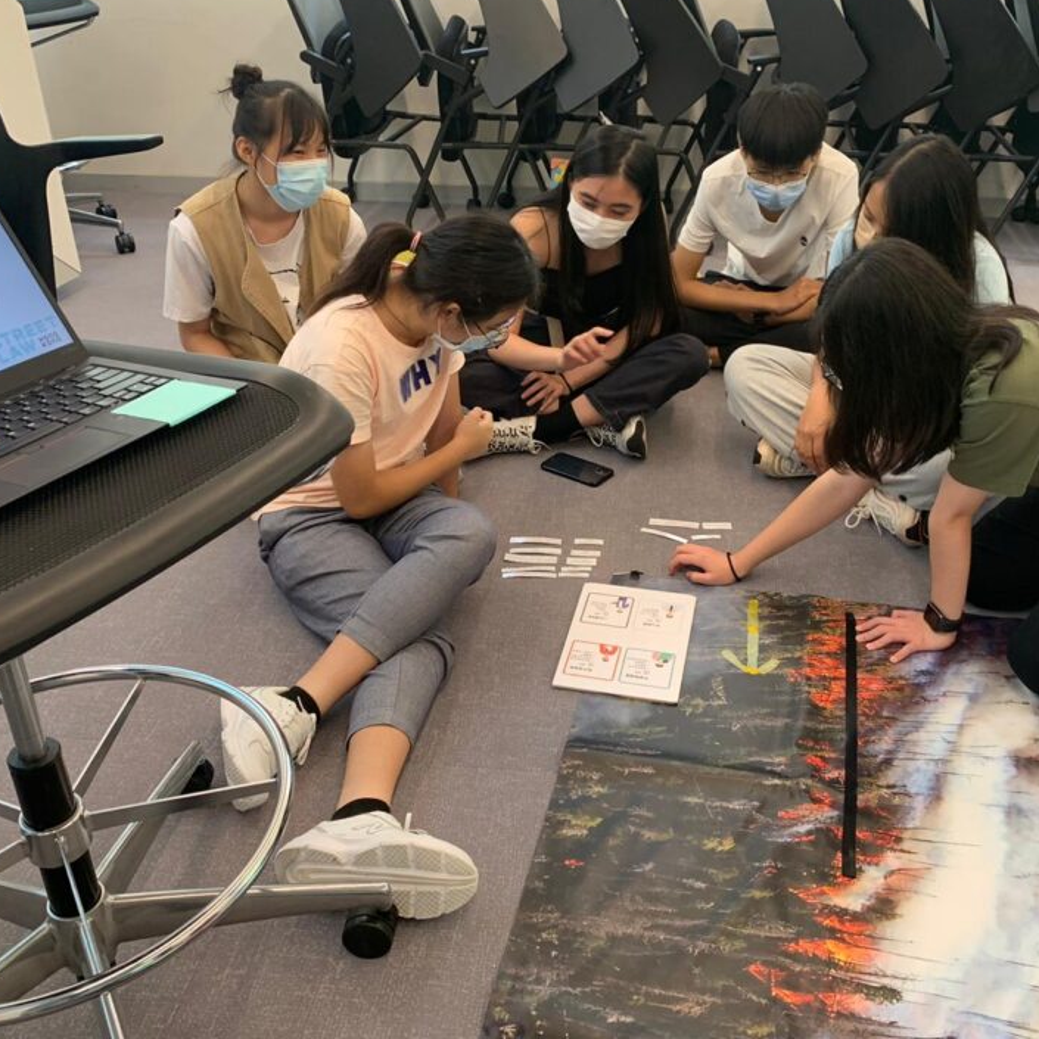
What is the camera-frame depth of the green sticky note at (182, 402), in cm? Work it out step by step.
Opposite edges: (113, 413), (236, 389)
Real size across the line of sight ~ 10.5 cm
Apparent size = sqrt((236 - 113)**2 + (413 - 389)**2) = 125 px
Focal length ~ 1070 px
Depth = focal length * real size / apparent size = 1070 * 10.5 / 125 = 89.9 cm
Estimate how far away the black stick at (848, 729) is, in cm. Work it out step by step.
Opposite edges: (852, 614), (848, 879)
Real size across the line of sight ~ 35.0 cm
Apparent size = sqrt((852 - 848)**2 + (879 - 614)**2) = 265 px
Depth = focal length * real size / apparent size = 1070 * 35.0 / 265 = 141.3 cm
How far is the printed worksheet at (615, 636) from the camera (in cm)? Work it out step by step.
Opposite edges: (567, 632), (687, 650)
Real size across the line of sight ~ 19.3 cm
Apparent size = sqrt((687 - 567)**2 + (650 - 632)**2) = 121 px
Depth = focal length * real size / apparent size = 1070 * 19.3 / 121 = 170.7 cm
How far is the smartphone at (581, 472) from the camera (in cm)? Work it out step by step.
Opposite edges: (545, 458), (608, 480)
Real size across the line of sight ~ 14.0 cm
Apparent size = sqrt((608 - 545)**2 + (480 - 458)**2) = 67 px
Depth = focal length * real size / apparent size = 1070 * 14.0 / 67 = 223.6 cm
